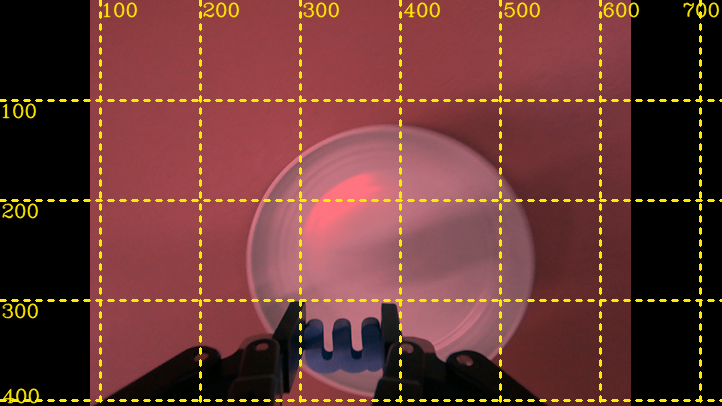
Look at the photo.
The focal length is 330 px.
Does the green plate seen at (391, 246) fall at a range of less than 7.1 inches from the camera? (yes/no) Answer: no
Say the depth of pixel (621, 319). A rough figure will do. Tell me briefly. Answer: Estimated at 10 inches.
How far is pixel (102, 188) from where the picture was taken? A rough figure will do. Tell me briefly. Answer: The camera is 11 inches from pixel (102, 188).
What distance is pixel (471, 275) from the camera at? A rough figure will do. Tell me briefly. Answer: 10 inches or so.
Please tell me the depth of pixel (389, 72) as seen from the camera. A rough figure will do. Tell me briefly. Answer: Estimated at 9 inches.
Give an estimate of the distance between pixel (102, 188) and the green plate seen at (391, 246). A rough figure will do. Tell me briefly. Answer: Best guess: 9 inches.
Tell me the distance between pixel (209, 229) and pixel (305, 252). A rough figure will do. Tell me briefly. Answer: I'd say 3 inches.
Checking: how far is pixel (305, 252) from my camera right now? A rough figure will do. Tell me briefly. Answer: Estimated at 10 inches.
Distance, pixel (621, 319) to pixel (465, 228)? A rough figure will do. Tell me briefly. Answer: ~5 inches
